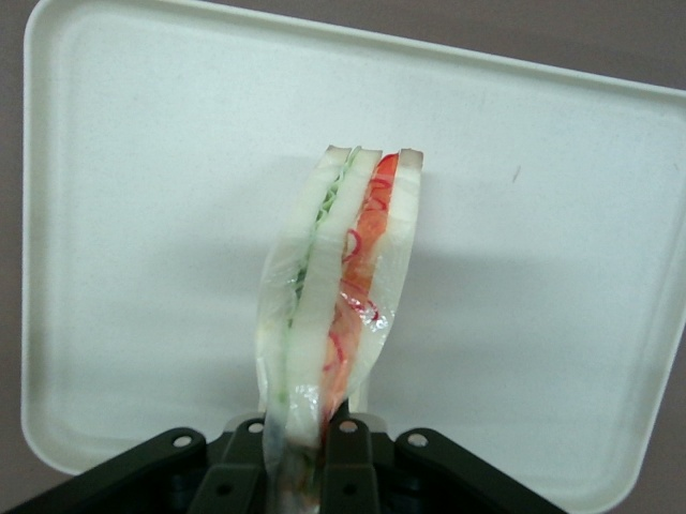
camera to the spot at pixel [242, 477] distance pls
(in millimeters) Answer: About 90 millimeters.
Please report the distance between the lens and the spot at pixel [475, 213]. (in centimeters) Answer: About 23.8 centimeters.
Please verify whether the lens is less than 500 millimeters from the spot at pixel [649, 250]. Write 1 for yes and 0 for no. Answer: 1
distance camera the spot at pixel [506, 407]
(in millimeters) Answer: About 263 millimeters.
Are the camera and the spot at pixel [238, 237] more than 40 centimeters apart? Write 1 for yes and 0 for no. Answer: 0
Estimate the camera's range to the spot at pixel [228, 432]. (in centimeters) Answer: About 12.1 centimeters.
